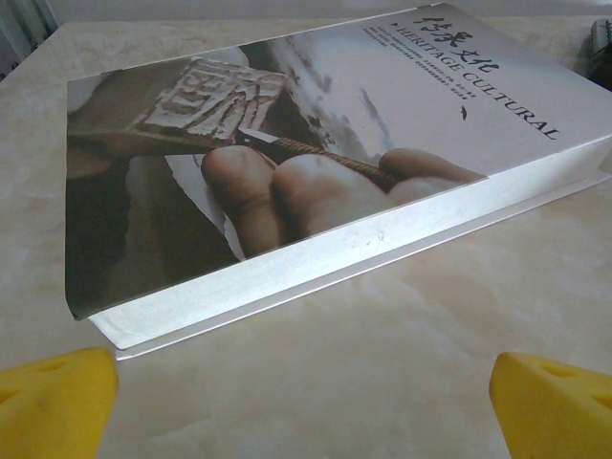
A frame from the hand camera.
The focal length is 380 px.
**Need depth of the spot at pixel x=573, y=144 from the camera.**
171 millimeters

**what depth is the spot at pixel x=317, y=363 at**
153 millimeters

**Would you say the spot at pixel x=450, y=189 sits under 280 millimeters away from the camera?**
yes

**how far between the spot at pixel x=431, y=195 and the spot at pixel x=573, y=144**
77 millimeters

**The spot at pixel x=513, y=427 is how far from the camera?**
85 millimeters

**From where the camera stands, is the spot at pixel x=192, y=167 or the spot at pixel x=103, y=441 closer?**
the spot at pixel x=103, y=441

